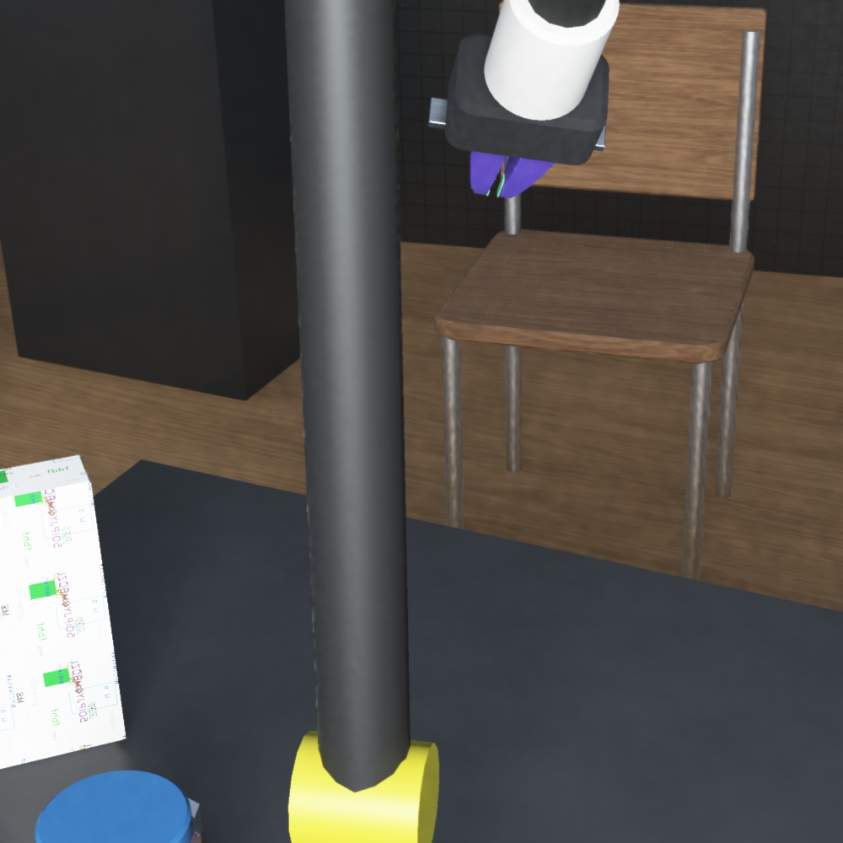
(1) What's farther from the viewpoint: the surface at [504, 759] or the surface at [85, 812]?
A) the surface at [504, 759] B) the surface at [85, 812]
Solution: A
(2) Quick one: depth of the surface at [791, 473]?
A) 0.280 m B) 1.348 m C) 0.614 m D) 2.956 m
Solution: D
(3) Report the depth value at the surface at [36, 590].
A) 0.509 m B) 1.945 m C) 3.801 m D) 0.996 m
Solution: D
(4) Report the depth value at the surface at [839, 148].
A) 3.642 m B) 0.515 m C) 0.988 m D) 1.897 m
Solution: A
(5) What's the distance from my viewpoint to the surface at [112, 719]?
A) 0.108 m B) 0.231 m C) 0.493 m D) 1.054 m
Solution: D
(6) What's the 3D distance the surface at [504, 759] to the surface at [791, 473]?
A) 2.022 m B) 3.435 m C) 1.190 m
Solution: A
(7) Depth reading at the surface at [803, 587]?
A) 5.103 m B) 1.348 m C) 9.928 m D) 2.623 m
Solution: D
